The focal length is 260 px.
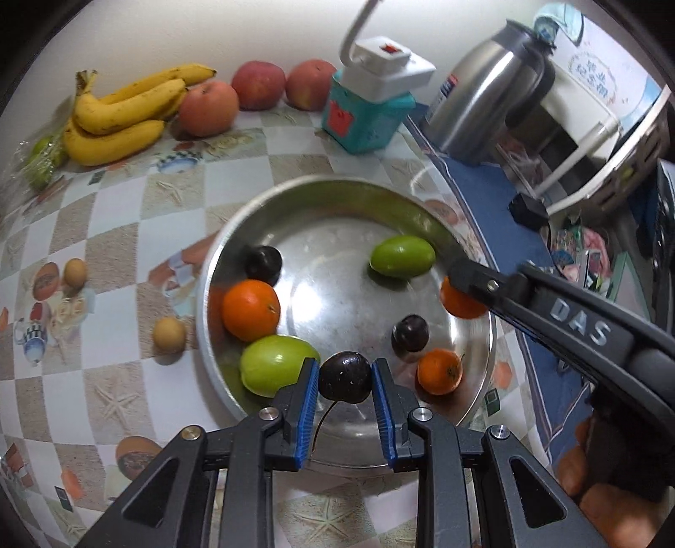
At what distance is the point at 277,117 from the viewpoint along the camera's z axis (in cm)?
27.0

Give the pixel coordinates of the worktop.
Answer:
[118, 236]

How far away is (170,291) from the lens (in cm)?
16.8

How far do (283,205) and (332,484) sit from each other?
0.216 meters

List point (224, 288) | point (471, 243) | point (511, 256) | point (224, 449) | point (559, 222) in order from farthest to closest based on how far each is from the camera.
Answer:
point (559, 222), point (511, 256), point (471, 243), point (224, 288), point (224, 449)

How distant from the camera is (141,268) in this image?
0.165m

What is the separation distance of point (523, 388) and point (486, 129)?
1.194 ft

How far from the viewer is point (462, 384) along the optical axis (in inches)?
7.50

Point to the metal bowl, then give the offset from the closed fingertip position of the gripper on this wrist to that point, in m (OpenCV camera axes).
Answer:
(426, 219), offset (0.080, -0.107, 0.097)

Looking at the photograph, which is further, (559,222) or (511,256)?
(559,222)

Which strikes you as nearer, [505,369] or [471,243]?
[505,369]

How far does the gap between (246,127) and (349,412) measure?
319 mm

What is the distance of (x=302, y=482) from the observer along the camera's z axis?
0.487 ft

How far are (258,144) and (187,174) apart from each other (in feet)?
0.279

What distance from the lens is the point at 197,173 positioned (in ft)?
0.678

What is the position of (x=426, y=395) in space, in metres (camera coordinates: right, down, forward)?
(0.069, 0.080, 0.194)

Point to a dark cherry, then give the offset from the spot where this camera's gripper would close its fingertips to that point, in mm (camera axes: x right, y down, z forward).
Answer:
(345, 377), offset (2, 1, -19)

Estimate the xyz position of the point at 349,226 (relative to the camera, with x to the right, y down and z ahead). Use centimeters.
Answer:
(0.7, -6.3, 22.9)

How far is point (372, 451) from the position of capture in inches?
6.08

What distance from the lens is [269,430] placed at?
69 mm
